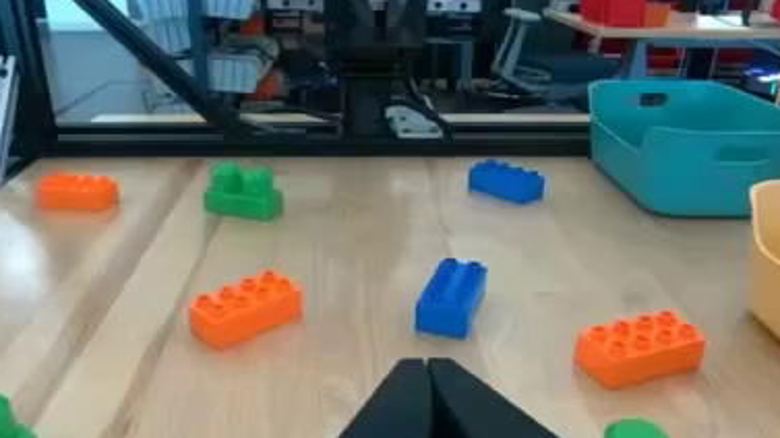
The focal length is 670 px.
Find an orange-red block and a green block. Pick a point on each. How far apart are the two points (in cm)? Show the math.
Orange-red block: at (648, 348), depth ~ 36.0 cm
Green block: at (243, 195), depth ~ 55.7 cm
Offset across the image ~ 27.4 cm
Depth offset = 55.7 - 36.0 = 19.7 cm
Straight-line distance = sqrt(offset across the image**2 + depth offset**2) = sqrt(27.4**2 + 19.7**2) = 33.7 cm
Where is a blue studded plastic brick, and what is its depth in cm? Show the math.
Pixel: (454, 290)
Edge pixels: (427, 288), (477, 308)
Size in the image = sqrt((477 - 427)**2 + (308 - 288)**2) = 54 px
True size ~ 3.3 cm
Distance = focal length * true size / size in the image = 670 * 3.3 / 54 = 40.9 cm
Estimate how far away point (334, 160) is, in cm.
70.3
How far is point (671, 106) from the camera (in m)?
0.68
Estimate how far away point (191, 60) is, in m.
2.62
